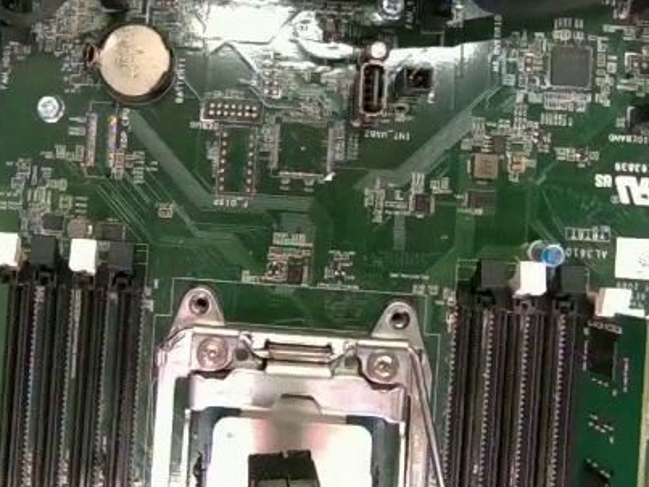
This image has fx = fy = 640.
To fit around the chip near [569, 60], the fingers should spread 1.2 cm.
